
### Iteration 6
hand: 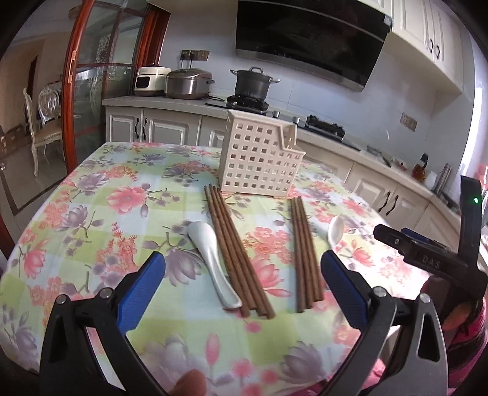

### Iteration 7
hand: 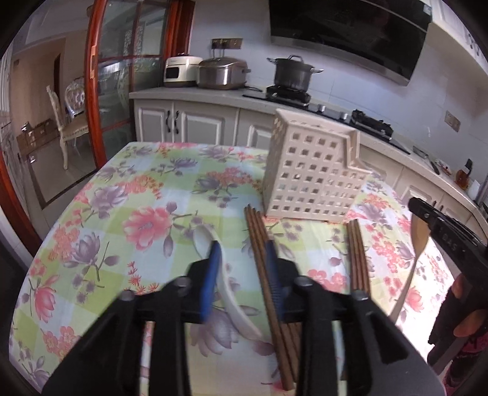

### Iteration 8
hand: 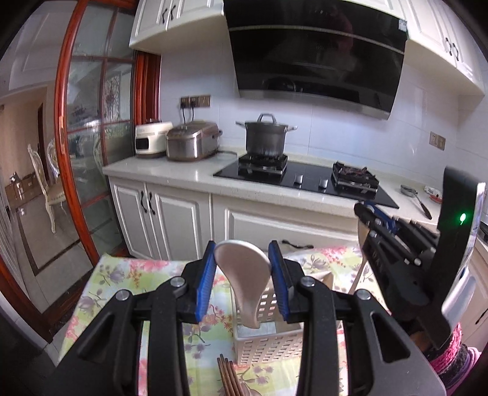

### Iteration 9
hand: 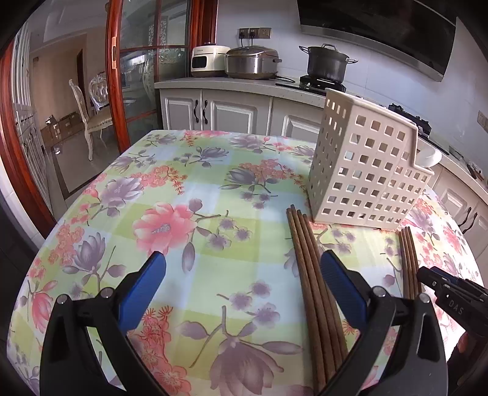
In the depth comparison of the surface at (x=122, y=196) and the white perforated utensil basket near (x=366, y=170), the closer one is the white perforated utensil basket near (x=366, y=170).
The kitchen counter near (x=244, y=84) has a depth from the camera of 66.9cm.
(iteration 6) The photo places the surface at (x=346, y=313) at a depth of 7.1cm.
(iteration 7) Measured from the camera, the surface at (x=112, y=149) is 112.0cm away.
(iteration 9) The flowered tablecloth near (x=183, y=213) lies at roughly 21.8cm from the camera.
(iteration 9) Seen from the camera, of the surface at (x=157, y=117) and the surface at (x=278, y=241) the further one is the surface at (x=157, y=117).
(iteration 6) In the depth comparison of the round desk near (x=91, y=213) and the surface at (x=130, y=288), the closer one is the surface at (x=130, y=288).
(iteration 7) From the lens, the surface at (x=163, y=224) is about 24.6cm away.
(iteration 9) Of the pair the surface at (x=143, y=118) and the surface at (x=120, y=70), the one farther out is the surface at (x=143, y=118).
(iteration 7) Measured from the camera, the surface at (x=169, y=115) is 90.1cm away.
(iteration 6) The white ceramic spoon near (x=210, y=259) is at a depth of 21.5cm.
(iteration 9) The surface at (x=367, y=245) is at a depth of 19.1cm.
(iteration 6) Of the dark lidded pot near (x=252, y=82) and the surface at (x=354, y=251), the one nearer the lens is the surface at (x=354, y=251).
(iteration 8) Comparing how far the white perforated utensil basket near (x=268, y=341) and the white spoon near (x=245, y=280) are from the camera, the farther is the white perforated utensil basket.
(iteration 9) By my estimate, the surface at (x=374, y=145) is 13.9cm from the camera.
